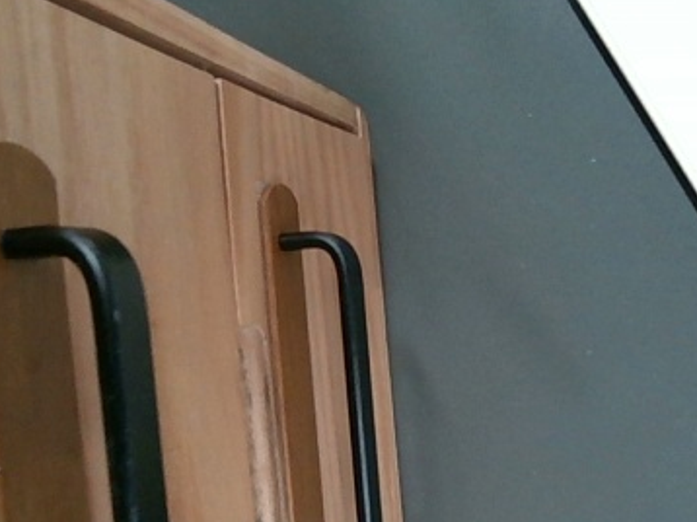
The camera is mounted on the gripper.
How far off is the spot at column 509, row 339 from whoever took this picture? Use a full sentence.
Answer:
The distance from the camera to the spot at column 509, row 339 is 16.5 inches.
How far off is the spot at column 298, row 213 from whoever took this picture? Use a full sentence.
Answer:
The distance from the camera to the spot at column 298, row 213 is 13.6 inches.
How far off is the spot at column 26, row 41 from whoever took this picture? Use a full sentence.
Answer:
The distance from the camera to the spot at column 26, row 41 is 8.0 inches.
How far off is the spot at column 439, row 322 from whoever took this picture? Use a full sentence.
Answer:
The distance from the camera to the spot at column 439, row 322 is 17.1 inches.
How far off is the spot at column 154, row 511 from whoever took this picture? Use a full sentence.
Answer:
The distance from the camera to the spot at column 154, row 511 is 7.0 inches.
